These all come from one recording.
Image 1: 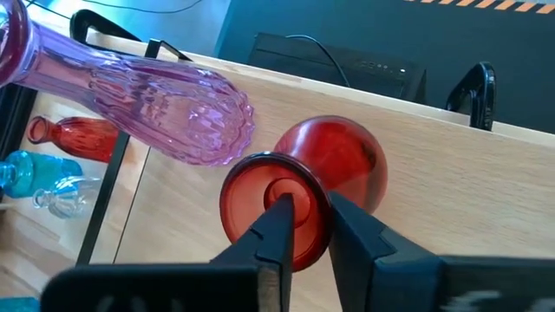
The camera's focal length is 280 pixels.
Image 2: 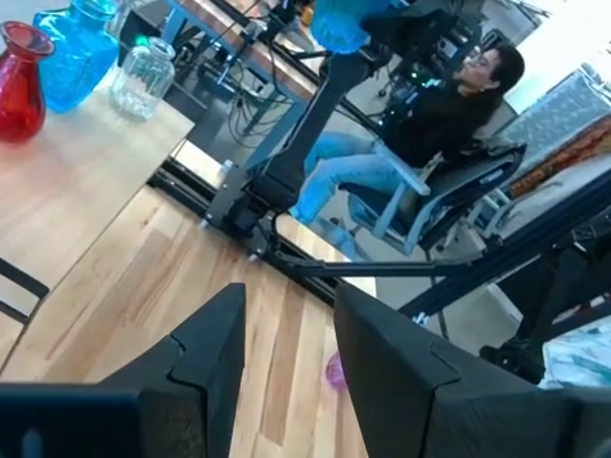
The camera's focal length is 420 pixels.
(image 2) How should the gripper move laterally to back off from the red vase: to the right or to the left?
right
